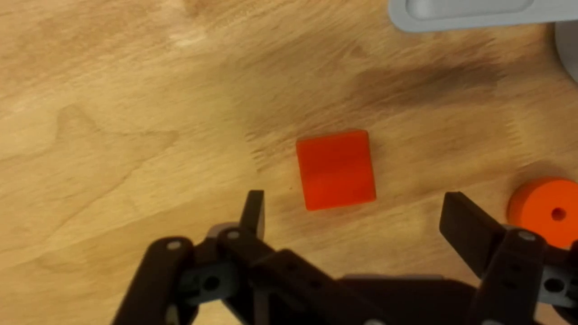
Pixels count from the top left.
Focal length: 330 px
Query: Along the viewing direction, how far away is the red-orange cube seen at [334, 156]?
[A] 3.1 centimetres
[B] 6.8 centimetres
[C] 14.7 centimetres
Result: [C]
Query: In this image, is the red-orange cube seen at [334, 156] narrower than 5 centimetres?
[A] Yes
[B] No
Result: [A]
